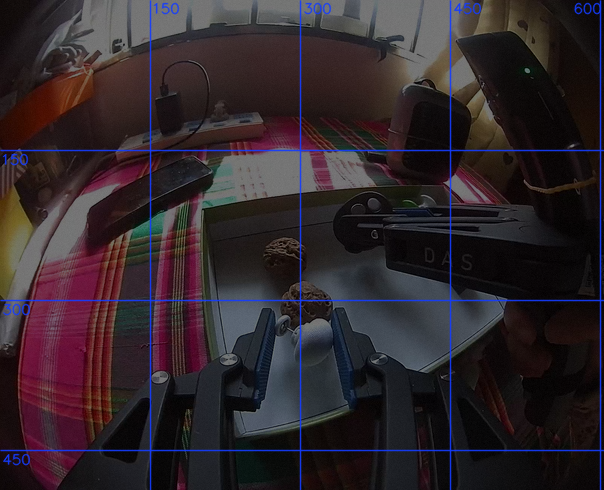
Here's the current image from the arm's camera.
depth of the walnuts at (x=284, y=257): 0.146 meters
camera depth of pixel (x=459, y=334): 0.140 meters
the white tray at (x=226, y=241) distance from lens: 0.179 meters
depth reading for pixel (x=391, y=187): 0.194 meters
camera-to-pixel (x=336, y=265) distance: 0.174 meters
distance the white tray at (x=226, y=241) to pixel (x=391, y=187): 0.150 meters
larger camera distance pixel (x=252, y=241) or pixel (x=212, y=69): Pixel (x=212, y=69)
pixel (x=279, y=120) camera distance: 0.404 meters
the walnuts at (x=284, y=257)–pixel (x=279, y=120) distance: 0.374 meters
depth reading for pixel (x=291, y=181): 0.245 meters
